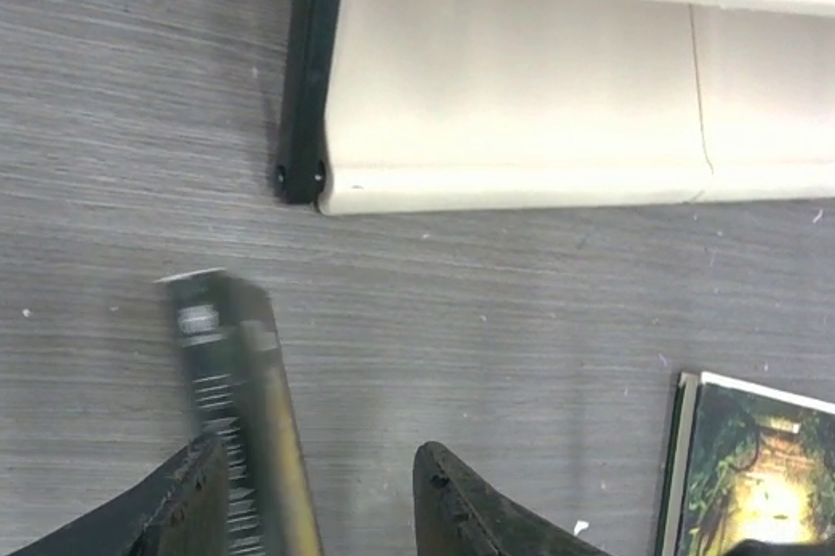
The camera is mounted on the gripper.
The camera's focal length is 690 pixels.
**Question:** Along the gripper's pointing direction, how far is the fingertip plane from the dark green-gold book at pixel (765, 443)?
**Answer:** Only counting the approach direction, the dark green-gold book at pixel (765, 443) is forward of the fingertip plane by 15.0 cm.

**Question:** Identify whether the dark green-gold book at pixel (765, 443) is left or right of the gripper in the image.
**Answer:** Relative to the gripper, the dark green-gold book at pixel (765, 443) is on the right.

